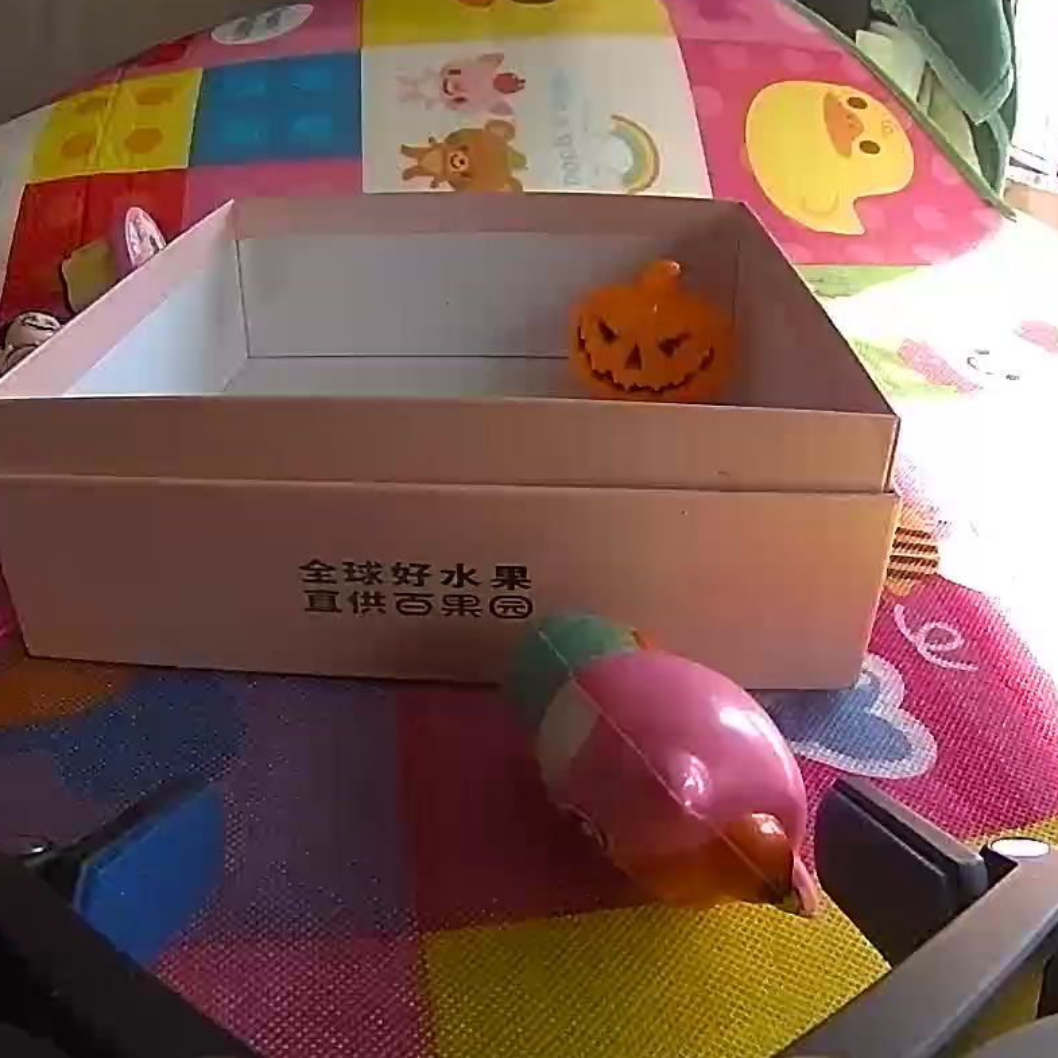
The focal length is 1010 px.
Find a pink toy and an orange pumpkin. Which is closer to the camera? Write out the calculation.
Pink toy: pixel (667, 768), depth ≈ 14.7 cm
Orange pumpkin: pixel (650, 338), depth ≈ 33.3 cm
Depths: 14.7 < 33.3
Closer to the camera: pink toy
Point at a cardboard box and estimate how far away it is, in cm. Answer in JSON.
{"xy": [438, 565], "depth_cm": 21.1}
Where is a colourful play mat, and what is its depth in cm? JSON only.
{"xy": [289, 864], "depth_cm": 18.1}
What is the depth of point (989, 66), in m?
1.28
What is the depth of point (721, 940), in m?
0.17
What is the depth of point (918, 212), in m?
0.57
